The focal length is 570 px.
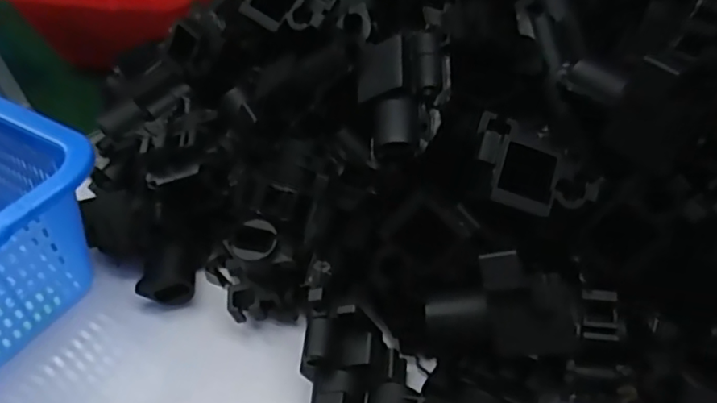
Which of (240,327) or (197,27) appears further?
(197,27)

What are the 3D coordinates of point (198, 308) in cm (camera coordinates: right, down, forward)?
(-11.2, 7.5, 39.8)

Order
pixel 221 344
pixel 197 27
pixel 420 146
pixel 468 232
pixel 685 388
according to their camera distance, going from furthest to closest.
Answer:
1. pixel 197 27
2. pixel 221 344
3. pixel 420 146
4. pixel 468 232
5. pixel 685 388

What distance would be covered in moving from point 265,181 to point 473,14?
0.18m

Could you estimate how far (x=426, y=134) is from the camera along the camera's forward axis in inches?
13.05

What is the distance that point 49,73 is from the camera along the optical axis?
2.672 feet

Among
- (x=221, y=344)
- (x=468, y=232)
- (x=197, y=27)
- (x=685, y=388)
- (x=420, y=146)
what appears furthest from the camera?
(x=197, y=27)

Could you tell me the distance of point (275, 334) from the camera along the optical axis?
1.230ft

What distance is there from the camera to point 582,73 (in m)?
0.30

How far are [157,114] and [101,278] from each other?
5.11 inches

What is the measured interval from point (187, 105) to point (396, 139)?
0.19 m

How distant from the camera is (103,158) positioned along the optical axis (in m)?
0.48

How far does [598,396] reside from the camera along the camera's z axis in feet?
0.99

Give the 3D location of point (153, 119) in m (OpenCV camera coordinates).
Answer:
(-0.156, -0.062, 0.434)

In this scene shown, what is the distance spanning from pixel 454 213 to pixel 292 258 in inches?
4.14

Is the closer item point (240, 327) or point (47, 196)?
point (47, 196)

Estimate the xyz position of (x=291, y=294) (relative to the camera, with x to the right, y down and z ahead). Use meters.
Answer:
(-0.042, 0.058, 0.357)

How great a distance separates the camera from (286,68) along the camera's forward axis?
1.230 ft

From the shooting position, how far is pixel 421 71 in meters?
0.34

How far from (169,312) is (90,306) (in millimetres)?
70

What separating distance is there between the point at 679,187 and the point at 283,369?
0.24 m

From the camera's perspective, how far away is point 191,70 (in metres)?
0.43

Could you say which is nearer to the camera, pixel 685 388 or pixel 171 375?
pixel 685 388
